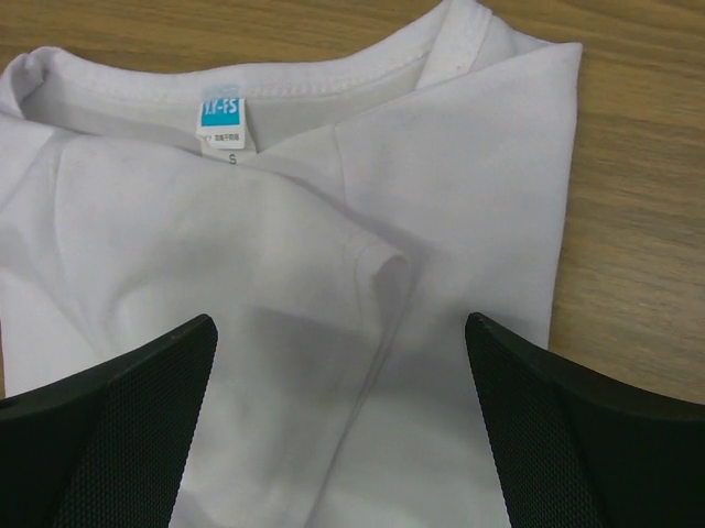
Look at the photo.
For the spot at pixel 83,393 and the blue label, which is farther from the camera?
the blue label

